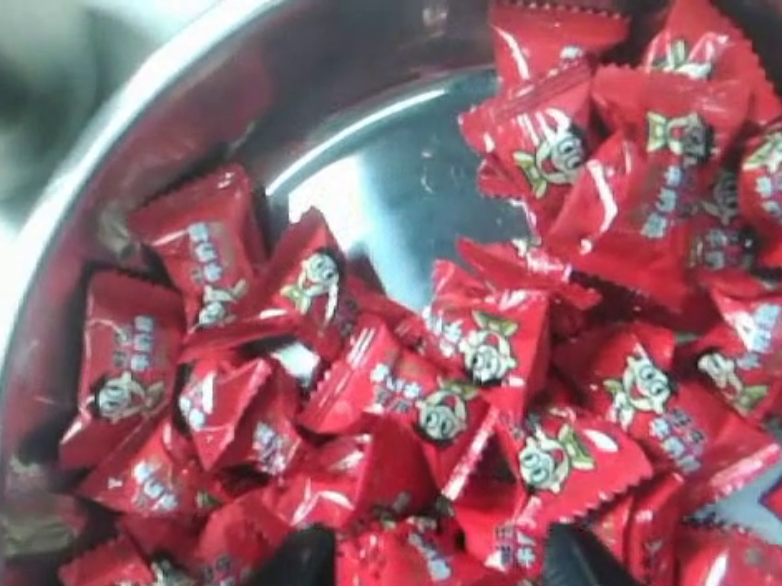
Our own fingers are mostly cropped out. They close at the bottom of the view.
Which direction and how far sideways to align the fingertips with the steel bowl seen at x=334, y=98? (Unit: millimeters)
Probably 24 millimeters to the left.
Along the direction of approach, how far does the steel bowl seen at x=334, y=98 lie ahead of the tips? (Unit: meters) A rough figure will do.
0.10 meters or so.
